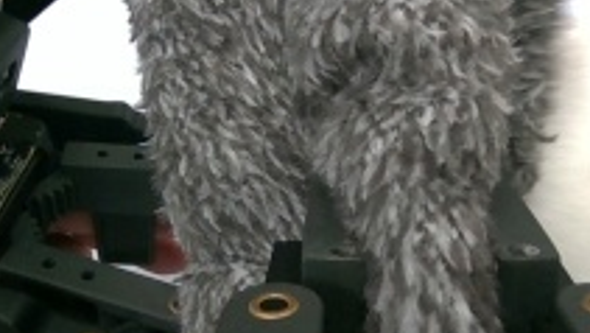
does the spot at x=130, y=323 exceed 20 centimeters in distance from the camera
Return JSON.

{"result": false}

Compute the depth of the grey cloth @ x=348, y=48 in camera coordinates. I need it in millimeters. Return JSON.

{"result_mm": 83}

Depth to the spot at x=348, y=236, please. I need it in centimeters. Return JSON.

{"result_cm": 8.2}

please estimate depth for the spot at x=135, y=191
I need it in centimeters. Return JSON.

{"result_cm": 18.9}

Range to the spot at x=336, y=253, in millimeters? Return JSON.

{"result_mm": 79}

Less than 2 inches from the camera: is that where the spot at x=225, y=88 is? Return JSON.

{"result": false}

